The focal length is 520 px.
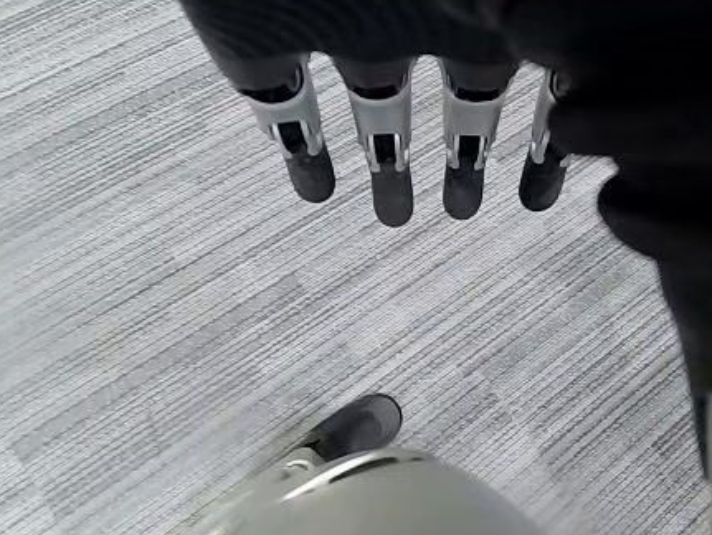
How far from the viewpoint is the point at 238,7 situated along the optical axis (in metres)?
0.085

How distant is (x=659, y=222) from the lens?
0.060 m

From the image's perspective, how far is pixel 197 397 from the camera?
55.4 centimetres

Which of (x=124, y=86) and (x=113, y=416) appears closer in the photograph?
(x=113, y=416)

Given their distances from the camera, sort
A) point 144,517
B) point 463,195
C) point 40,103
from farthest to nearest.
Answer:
1. point 40,103
2. point 144,517
3. point 463,195

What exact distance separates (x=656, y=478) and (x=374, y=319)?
0.353 metres

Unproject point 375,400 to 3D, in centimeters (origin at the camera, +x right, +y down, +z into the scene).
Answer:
(2.2, 13.9, 54.0)

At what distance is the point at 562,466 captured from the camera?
20.81 inches

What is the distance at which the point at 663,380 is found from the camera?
55.2 cm

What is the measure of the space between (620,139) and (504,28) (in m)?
0.020

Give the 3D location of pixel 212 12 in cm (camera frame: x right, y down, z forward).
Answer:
(-2.2, -4.0, 8.7)

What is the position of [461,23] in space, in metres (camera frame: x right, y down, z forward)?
(0.016, -0.037, 0.077)

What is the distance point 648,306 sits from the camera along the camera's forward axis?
577 mm

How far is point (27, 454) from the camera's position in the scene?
1.780ft

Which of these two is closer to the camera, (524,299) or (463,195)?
(463,195)

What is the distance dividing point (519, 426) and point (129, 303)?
0.434m

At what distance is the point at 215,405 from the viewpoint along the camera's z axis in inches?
21.73

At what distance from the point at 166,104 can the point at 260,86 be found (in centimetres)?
58.3

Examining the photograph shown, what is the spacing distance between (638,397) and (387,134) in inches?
21.13

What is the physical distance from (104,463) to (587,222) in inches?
23.07

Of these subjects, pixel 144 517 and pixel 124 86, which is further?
pixel 124 86

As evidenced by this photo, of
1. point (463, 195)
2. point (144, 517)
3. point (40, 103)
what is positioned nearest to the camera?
point (463, 195)

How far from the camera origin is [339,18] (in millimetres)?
82
